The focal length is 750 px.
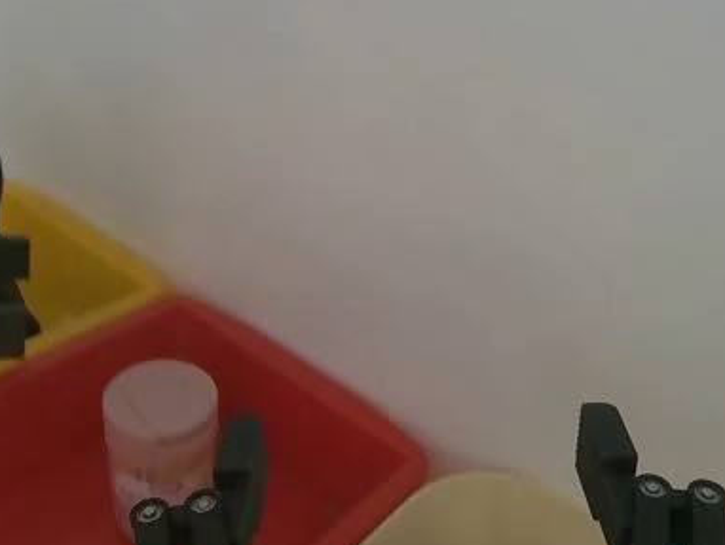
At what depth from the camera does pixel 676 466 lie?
29.3 centimetres

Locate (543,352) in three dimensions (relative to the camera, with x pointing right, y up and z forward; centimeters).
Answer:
(7.7, -3.4, 31.3)

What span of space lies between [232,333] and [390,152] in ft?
0.468

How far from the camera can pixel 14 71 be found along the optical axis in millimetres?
477

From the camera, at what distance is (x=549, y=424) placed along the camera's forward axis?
1.064 ft

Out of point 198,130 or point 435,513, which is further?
point 198,130

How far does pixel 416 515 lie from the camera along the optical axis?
1.033ft

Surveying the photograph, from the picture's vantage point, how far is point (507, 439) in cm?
34.1

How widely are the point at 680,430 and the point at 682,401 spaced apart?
0.013 meters

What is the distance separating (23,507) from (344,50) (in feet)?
0.874

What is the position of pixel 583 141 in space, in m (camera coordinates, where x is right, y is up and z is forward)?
(0.081, 0.048, 0.269)

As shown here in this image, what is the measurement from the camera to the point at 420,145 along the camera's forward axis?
1.029 feet

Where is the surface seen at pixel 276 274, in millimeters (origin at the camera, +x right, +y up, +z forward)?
(-45, -1, 397)

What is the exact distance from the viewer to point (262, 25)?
34.2 cm

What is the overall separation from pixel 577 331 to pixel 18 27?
1.244 ft

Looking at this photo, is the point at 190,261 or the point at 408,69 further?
the point at 190,261

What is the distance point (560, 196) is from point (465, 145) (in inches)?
1.74

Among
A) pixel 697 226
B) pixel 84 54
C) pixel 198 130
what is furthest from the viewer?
pixel 84 54

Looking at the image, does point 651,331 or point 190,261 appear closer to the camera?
point 651,331

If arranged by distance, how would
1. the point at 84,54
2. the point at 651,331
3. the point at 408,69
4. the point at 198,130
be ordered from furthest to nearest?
the point at 84,54
the point at 198,130
the point at 408,69
the point at 651,331

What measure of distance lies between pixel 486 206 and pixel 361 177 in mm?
64

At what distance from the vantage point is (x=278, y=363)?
1.277 ft

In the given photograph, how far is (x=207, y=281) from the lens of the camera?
1.416 feet
